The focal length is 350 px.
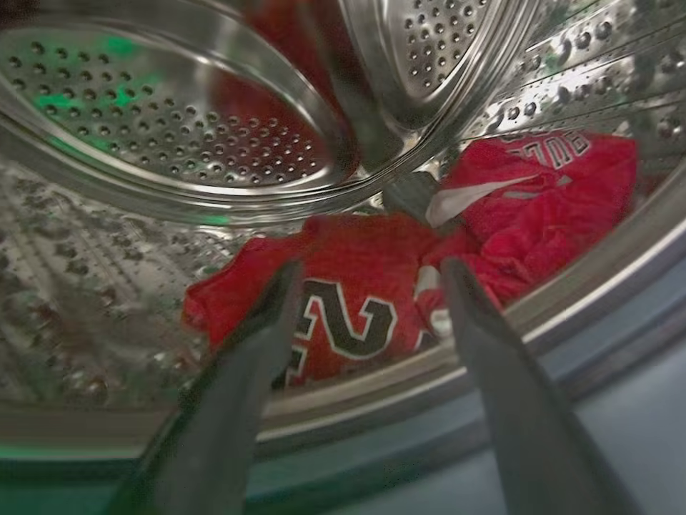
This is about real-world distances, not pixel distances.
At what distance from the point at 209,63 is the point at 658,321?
37.3 centimetres

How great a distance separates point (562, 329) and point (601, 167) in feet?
0.441

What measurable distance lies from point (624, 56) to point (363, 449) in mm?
342

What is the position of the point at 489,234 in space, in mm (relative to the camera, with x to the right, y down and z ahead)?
(115, -18, 268)

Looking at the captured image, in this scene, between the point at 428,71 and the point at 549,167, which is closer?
the point at 549,167

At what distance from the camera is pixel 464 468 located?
148 millimetres

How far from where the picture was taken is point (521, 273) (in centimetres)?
22.6

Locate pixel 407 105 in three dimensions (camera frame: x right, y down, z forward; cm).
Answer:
(7.2, -17.0, 38.6)

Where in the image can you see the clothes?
(368, 242)

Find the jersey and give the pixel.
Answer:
[348,315]

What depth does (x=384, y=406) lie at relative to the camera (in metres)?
0.176

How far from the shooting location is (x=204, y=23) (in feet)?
0.991

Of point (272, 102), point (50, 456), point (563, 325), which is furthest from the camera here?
point (272, 102)

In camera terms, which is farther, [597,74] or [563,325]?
[597,74]

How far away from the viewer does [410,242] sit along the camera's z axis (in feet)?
0.992

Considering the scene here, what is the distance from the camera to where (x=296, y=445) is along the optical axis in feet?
0.528

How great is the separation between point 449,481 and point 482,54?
38.1 centimetres

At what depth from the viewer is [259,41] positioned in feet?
1.054

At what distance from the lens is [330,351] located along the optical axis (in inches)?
9.08
